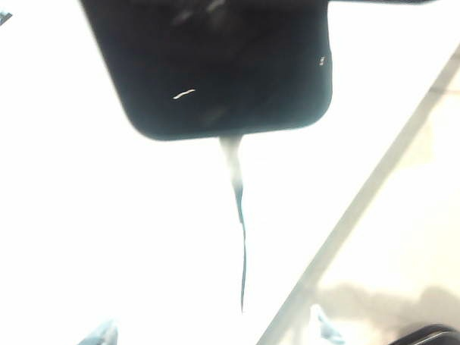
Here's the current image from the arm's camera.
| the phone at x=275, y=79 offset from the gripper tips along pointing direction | 30.0 cm |
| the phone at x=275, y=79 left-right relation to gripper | right |
